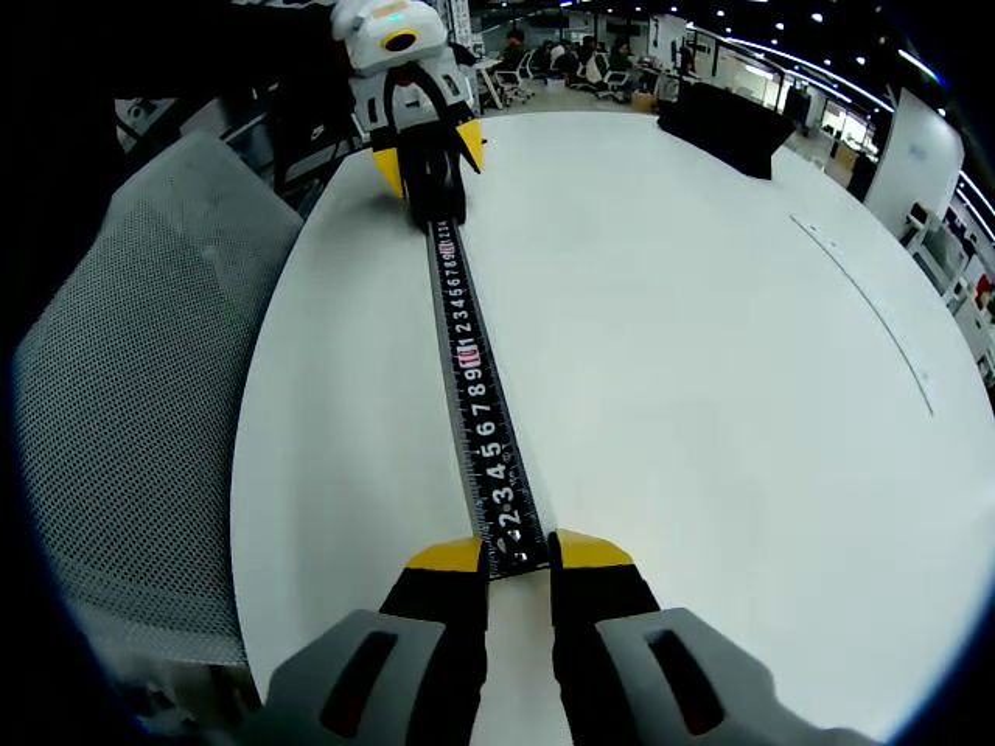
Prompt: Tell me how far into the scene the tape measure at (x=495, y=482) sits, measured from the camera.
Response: That's 5 in.

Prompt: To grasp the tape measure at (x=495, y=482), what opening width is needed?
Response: Maybe 1 in.

